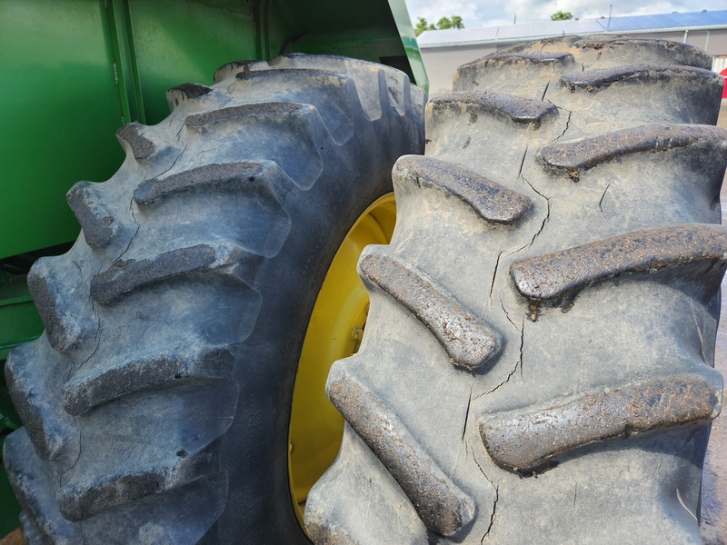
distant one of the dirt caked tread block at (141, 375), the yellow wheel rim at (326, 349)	The yellow wheel rim.
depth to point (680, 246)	4.0 feet.
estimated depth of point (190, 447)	4.4 feet.
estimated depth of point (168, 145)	5.0 feet.
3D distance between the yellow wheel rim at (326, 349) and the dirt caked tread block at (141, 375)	1.6 feet.
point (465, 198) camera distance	4.3 feet.
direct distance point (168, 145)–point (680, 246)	2.9 feet.
